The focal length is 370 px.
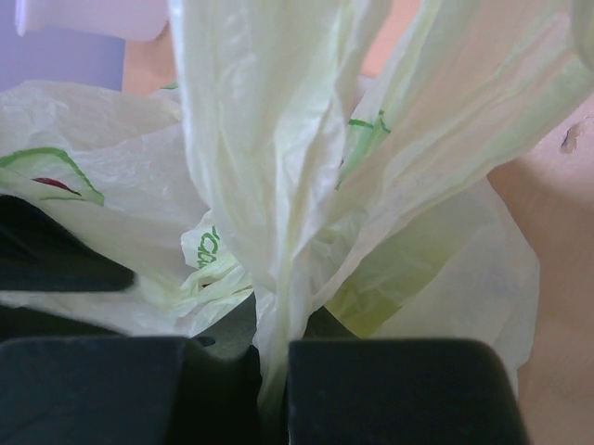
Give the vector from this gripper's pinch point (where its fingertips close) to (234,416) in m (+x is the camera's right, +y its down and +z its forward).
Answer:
(-0.004, 0.009, -0.095)

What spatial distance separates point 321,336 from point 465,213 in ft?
0.340

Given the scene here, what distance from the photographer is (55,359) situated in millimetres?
33

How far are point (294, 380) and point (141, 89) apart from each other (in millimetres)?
600

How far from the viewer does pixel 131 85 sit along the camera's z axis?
58.0 cm

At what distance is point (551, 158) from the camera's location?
15.4 cm

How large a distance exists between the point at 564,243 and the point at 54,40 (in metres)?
0.721

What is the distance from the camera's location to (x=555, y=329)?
15.5cm

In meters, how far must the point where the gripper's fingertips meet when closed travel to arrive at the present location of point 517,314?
0.101

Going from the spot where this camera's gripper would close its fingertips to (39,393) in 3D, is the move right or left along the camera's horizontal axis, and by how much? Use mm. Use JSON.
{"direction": "left", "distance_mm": 17}

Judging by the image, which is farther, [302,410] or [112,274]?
[112,274]

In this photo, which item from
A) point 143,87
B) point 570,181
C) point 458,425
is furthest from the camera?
point 143,87

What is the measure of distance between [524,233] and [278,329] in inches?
5.28

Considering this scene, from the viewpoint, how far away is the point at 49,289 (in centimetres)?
15.4

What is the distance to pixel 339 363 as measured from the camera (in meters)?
0.032

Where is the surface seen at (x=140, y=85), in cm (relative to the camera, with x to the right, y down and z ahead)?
(-23.6, -20.9, 54.4)

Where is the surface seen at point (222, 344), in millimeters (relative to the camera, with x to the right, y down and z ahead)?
(-15, 24, 73)

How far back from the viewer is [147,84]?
52.2cm

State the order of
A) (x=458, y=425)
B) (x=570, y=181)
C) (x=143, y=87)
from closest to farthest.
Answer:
(x=458, y=425) < (x=570, y=181) < (x=143, y=87)

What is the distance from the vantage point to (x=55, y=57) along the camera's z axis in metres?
0.586

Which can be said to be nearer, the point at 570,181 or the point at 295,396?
the point at 295,396

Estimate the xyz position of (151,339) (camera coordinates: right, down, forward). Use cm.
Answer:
(-1.4, 1.1, 3.5)

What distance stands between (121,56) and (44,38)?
0.365ft

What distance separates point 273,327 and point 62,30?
699 millimetres

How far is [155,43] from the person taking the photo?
19.34 inches

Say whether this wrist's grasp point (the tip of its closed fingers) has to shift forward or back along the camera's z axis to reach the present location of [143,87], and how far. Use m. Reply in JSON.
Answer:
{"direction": "forward", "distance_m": 0.388}
